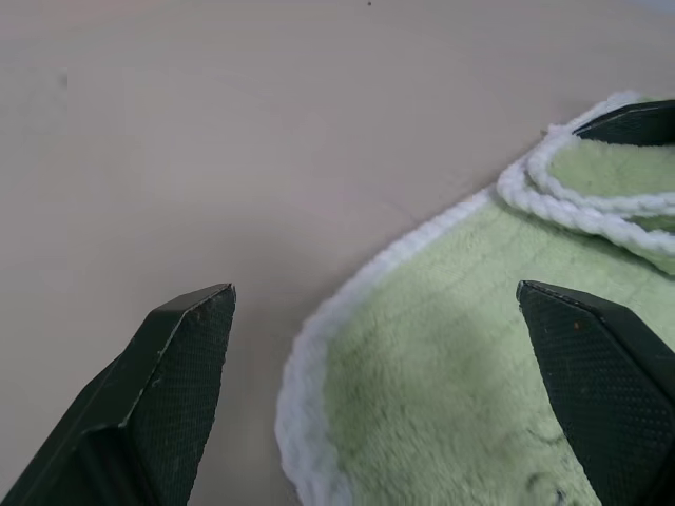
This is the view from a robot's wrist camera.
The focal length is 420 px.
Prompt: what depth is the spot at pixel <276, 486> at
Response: Approximately 10.1 cm

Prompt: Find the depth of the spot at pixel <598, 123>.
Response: Approximately 20.5 cm

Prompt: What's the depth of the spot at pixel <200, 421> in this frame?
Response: Approximately 7.8 cm

